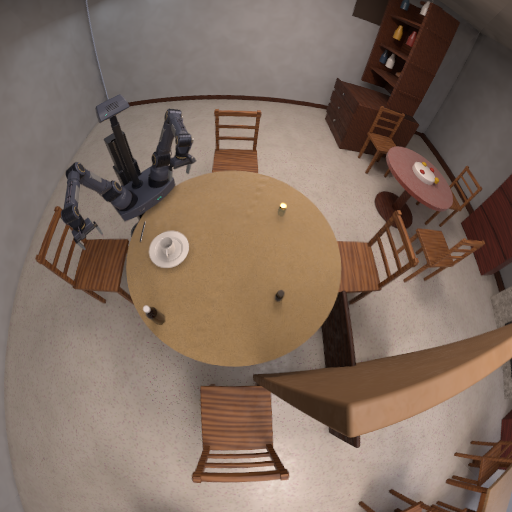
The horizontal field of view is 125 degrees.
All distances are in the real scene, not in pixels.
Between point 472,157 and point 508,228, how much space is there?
6.058 ft

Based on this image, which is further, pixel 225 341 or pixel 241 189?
pixel 241 189

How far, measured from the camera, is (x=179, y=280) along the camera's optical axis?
1.31 m

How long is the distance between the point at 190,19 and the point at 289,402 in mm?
4569

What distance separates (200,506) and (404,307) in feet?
9.24

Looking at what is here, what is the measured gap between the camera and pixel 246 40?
265.7 cm

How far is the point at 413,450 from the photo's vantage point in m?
1.42

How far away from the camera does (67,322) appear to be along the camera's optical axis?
1.73m

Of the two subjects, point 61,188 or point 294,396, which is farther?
point 61,188

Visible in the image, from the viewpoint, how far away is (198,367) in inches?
68.69

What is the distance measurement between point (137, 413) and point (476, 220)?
506.6 centimetres

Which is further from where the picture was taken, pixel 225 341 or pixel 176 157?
pixel 225 341

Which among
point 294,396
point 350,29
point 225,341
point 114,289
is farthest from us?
point 350,29

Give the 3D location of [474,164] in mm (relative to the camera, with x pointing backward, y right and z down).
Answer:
(-2830, 4182, -1751)

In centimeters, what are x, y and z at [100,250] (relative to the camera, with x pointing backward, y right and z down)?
(-159.6, -125.1, -4.4)

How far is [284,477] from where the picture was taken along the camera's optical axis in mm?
688

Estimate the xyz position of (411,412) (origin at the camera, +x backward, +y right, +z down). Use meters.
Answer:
(-0.266, 0.259, 0.260)

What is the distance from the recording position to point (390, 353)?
6.285 feet

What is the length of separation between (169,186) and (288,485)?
262.2 centimetres

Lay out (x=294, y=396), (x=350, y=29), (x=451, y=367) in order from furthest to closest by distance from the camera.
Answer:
1. (x=350, y=29)
2. (x=294, y=396)
3. (x=451, y=367)

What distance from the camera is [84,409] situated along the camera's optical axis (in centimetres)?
138.9

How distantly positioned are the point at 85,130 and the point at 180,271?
378.8 cm

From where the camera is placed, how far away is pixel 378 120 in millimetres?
2703
